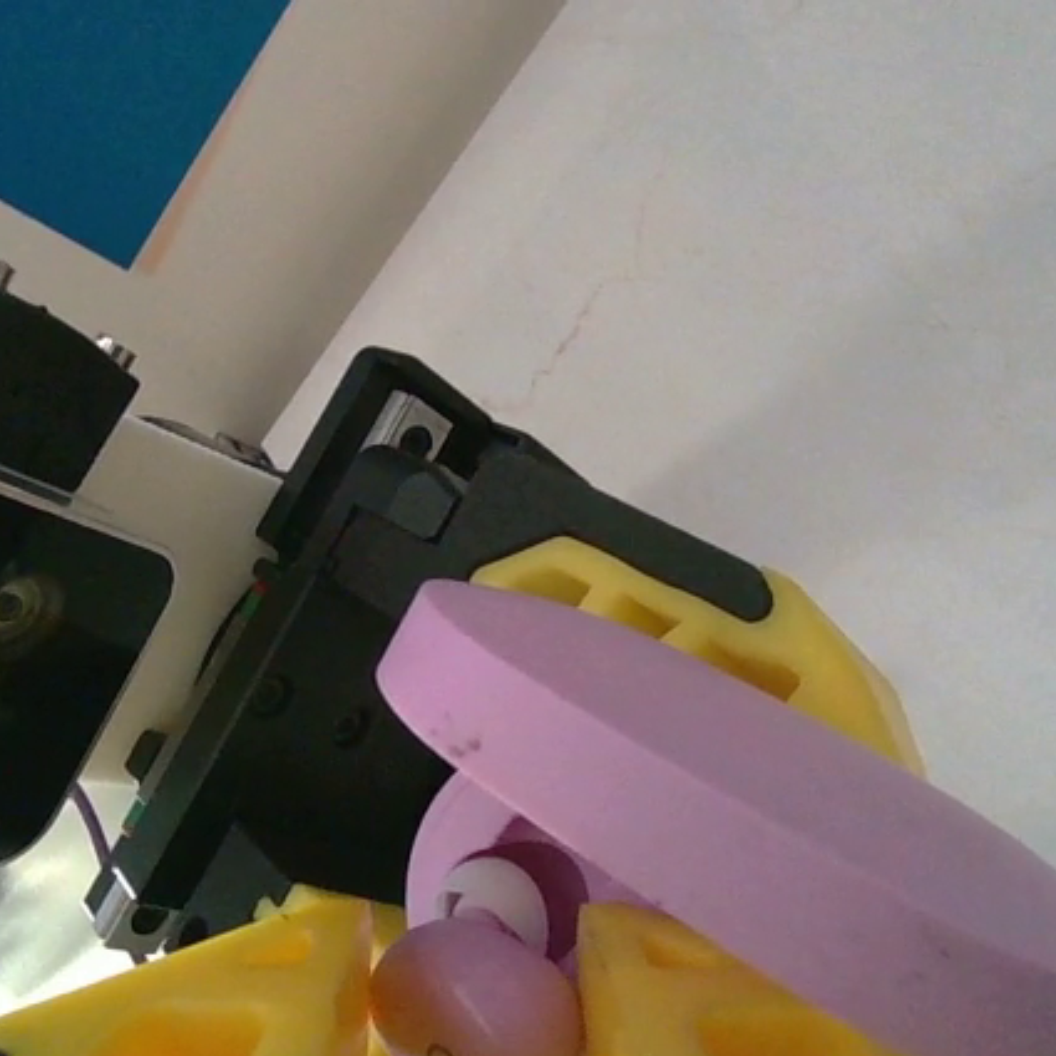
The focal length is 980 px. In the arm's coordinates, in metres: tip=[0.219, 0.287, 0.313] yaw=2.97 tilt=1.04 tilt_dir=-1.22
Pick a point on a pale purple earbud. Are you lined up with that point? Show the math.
Pale purple earbud: pixel (475, 1007)
Where the gripper would land if it went straight down: (478, 945)
Offset right in the picture ≈ 0.007 m
Offset up in the picture ≈ -0.005 m
Picture right, in the arm's axes = (cos(yaw), sin(yaw)) = (cos(2.97), sin(2.97)) = (-0.985, 0.171)
Picture up, in the arm's axes = (-sin(yaw), cos(yaw)) = (-0.171, -0.985)
Move = offset right × picture right + offset up × picture up = 0.007 × (-0.985, 0.171) + (-0.005) × (-0.171, -0.985) = (-0.006, 0.006) m
New position = tip + move = (0.219, 0.287) + (-0.006, 0.006) = (0.213, 0.293) m
Length of the move = √((-0.006)² + 0.006²) = 0.008 m
Lined up (within 0.02 m)? 0.008 < 0.02, so yes
